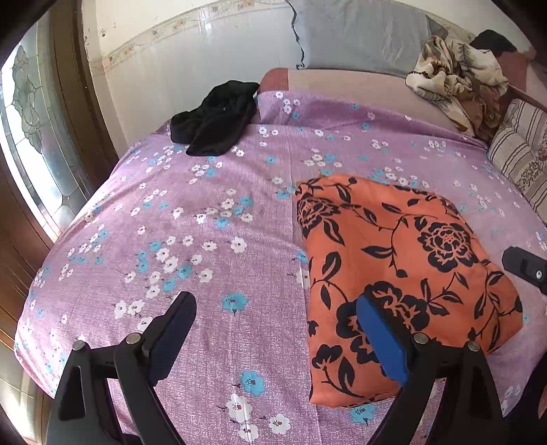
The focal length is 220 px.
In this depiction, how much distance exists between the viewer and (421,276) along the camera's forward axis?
0.16m

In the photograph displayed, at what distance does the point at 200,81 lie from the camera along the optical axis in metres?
0.76

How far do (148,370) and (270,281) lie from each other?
0.605 feet

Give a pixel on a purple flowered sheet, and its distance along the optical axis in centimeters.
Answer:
(212, 239), 29.0 centimeters

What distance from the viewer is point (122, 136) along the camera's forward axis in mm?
906

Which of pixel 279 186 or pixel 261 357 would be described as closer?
pixel 261 357

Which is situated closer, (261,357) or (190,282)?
(261,357)

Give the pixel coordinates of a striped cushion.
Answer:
(523, 155)

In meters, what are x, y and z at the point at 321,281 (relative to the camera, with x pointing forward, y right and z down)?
(0.162, 0.038, 0.046)

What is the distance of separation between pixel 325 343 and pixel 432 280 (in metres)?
0.12

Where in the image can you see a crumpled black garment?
(215, 117)

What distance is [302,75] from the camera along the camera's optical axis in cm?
55.9

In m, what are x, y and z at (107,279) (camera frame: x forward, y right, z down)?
(0.243, -0.250, 0.081)

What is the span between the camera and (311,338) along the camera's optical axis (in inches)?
5.67

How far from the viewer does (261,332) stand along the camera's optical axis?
18.4cm

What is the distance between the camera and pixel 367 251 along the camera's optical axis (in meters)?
0.18

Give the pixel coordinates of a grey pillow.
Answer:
(359, 29)

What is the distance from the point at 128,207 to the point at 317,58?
722 mm

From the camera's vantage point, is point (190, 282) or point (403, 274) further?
point (190, 282)

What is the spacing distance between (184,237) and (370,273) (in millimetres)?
253

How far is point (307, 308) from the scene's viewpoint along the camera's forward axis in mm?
203
